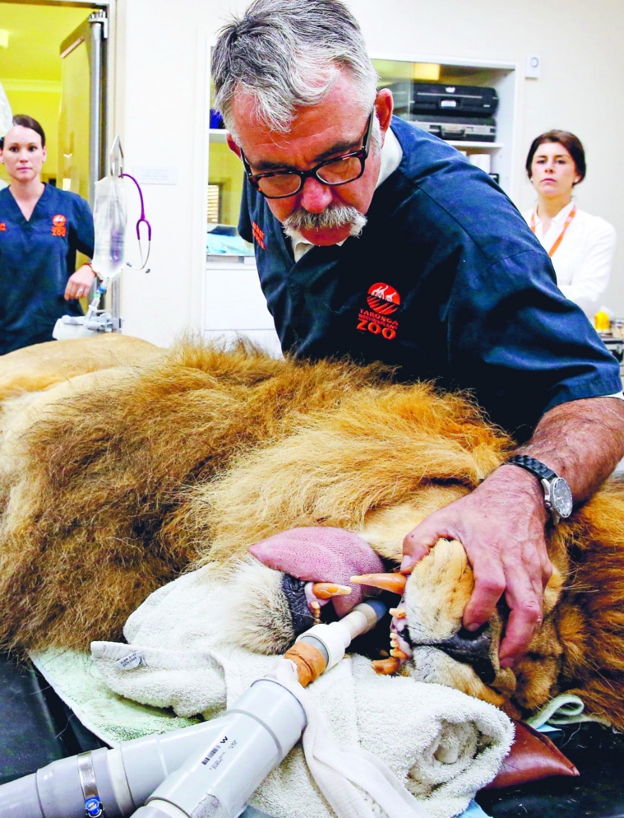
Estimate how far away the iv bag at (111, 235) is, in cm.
237.9
